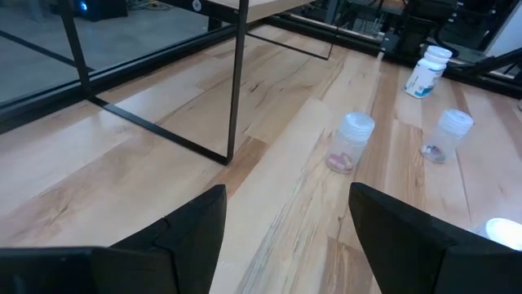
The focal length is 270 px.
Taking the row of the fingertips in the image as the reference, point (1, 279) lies below it.
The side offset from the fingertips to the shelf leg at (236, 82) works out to 3.3 centimetres to the left.
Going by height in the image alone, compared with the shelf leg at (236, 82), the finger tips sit lower.
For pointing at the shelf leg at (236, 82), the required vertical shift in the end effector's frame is up.
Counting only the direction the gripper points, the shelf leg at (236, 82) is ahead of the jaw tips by 13.3 centimetres.
